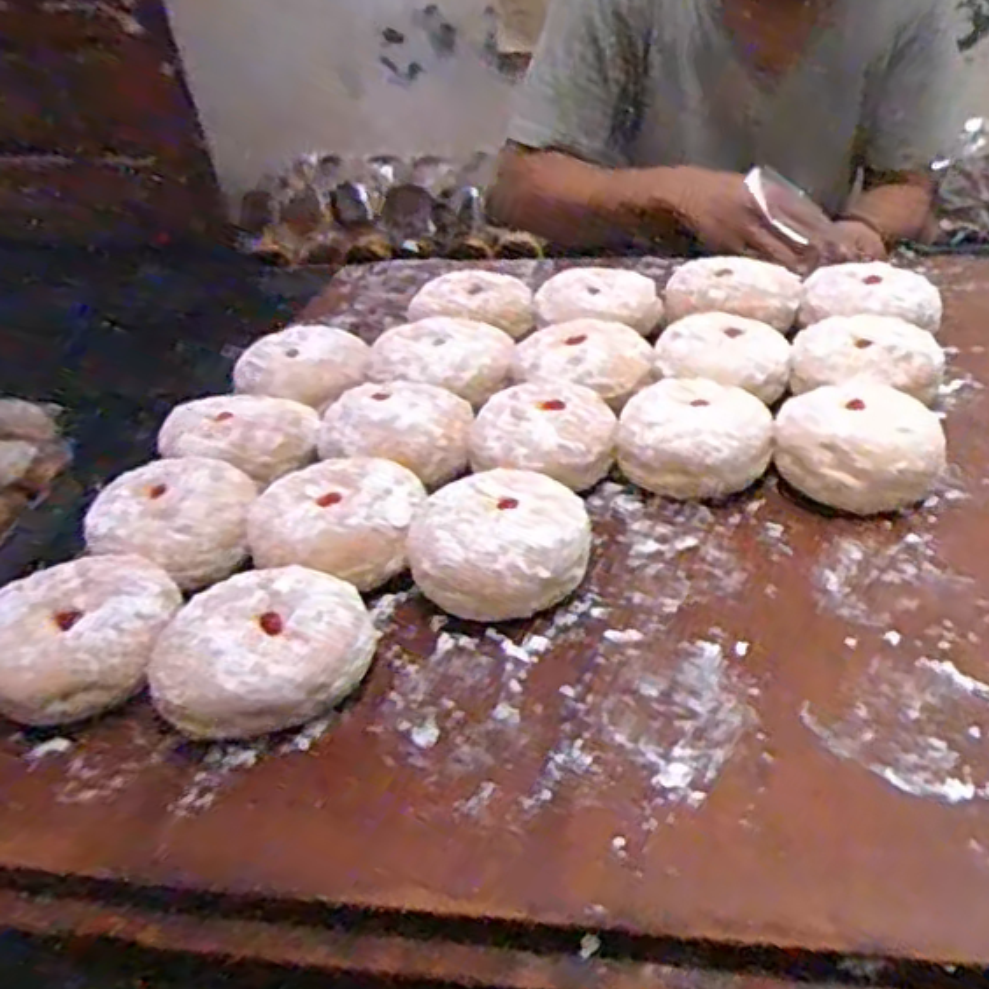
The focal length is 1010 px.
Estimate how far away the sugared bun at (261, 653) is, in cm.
44.2
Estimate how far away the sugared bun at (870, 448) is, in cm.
53.3
